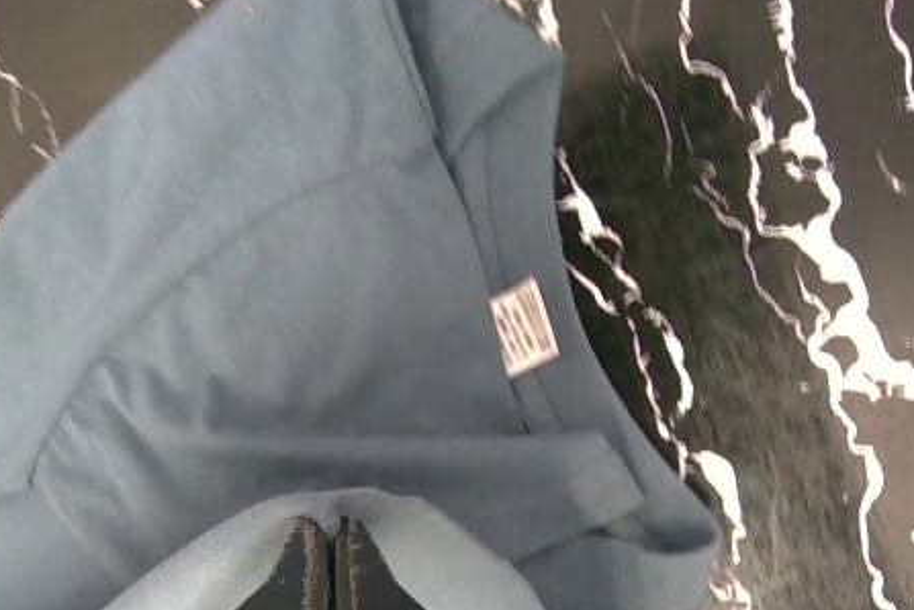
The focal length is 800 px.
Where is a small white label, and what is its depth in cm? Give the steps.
Location: (522, 320)
Opposite edges: (509, 288), (535, 368)
Span in the image = √((535 − 509)² + (368 − 288)²) = 84 px
Physical span ≈ 2.8 cm
Distance = focal length × physical span ÷ span in the image = 800 × 2.8 ÷ 84 = 26.7 cm
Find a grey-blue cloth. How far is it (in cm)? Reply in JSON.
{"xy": [225, 314], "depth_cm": 30.0}
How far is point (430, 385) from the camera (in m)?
0.286
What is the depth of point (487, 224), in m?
0.271
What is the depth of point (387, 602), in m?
0.100
